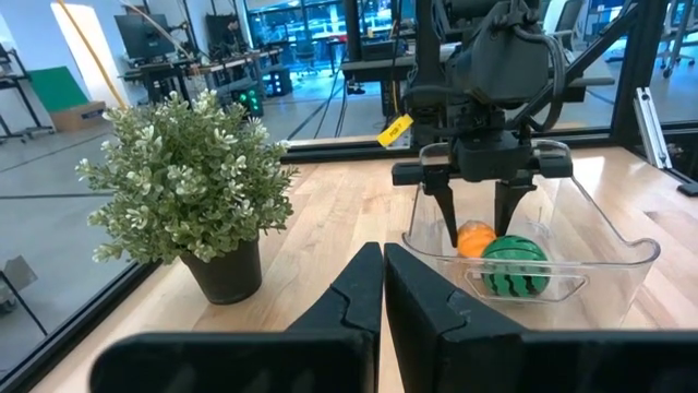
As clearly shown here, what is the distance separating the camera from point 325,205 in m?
0.576

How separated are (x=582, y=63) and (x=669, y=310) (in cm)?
46.9

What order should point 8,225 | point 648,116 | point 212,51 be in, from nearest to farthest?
point 648,116 < point 8,225 < point 212,51

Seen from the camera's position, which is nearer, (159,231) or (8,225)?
(159,231)

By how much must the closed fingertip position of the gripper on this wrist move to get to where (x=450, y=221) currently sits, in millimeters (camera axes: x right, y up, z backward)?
(100, -4, -284)

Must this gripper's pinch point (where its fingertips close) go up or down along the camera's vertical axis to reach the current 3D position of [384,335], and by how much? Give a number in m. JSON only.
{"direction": "down", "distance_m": 0.106}

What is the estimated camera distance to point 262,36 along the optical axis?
15.230 feet

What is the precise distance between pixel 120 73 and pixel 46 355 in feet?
14.121

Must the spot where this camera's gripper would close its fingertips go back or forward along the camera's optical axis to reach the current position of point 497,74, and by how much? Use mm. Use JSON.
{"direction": "forward", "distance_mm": 172}

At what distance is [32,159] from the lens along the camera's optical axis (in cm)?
429.4

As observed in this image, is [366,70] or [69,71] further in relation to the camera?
[69,71]

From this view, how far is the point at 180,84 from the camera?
3904 mm

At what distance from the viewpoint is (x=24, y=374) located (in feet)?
1.021

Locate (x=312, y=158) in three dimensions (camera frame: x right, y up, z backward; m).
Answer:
(-0.086, 0.090, -0.771)

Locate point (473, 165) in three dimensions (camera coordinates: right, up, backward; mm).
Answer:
(110, 31, -317)

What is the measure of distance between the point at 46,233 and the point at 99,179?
2.939 meters

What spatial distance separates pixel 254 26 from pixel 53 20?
2.654m

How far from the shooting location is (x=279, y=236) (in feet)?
1.657

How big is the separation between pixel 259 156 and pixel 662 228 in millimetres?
471

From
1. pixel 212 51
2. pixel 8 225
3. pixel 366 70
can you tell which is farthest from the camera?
pixel 212 51

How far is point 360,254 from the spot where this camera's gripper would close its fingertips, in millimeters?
17

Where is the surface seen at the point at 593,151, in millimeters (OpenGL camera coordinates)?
(447, 90, -646)

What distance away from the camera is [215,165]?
0.290 m

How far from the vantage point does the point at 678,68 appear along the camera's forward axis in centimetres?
396.3

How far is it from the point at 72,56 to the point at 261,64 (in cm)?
261.6

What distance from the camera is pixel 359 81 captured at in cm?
120.9

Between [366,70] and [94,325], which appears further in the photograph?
[366,70]
